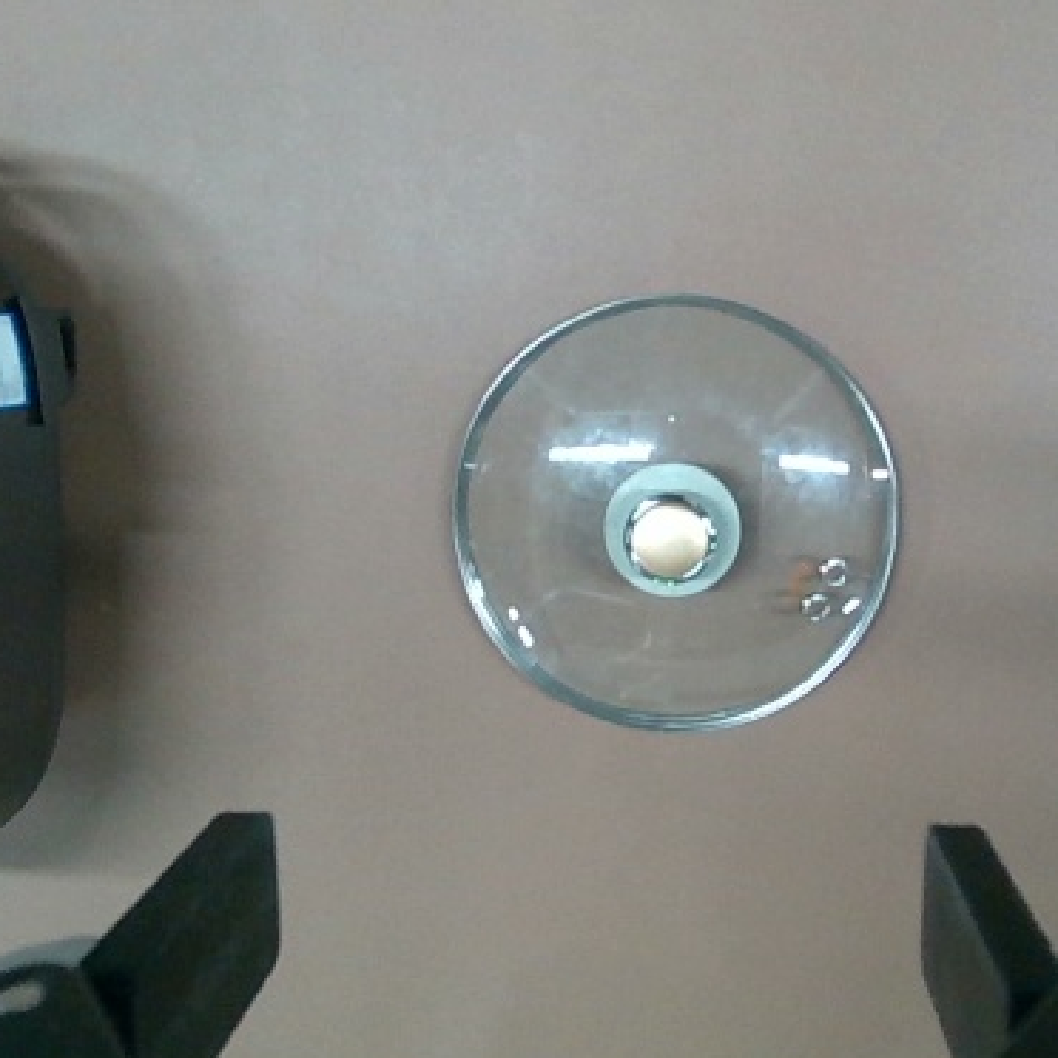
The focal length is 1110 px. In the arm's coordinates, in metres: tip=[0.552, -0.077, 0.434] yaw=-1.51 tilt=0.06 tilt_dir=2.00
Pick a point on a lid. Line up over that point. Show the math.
Lid: at (678, 482)
Going straight down, the gripper lands at: (692, 509)
Gap right in the image ≈ -0.007 m
Gap up in the image ≈ 0.011 m
Image right, in the arm's axes = (cos(yaw), sin(yaw)) = (cos(-1.51), sin(-1.51)) = (0.061, -0.998)
Image up, in the arm's axes = (-sin(yaw), cos(yaw)) = (0.998, 0.061)
Move = gap right × image right + gap up × image up = -0.007 × (0.061, -0.998) + 0.011 × (0.998, 0.061) = (0.011, 0.008) m
New position = tip + move = (0.552, -0.077) + (0.011, 0.008) = (0.563, -0.069) m
Length of the move = √(0.011² + 0.008²) = 0.014 m
Lined up before the move (within 0.02 m)? 0.014 < 0.02, so yes
